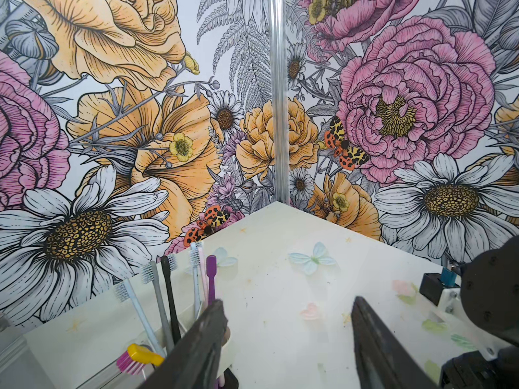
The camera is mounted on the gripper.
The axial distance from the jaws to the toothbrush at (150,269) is twelve centimetres.
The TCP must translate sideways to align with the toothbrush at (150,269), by sixteen centimetres left.
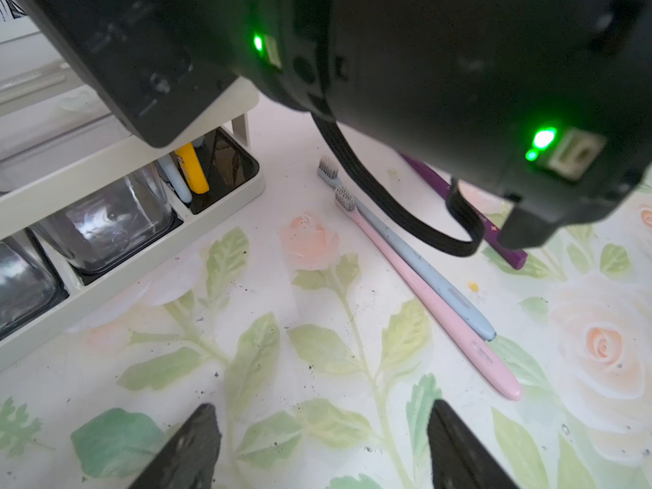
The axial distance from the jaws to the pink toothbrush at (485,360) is ten centimetres.
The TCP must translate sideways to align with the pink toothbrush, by ten centimetres right.
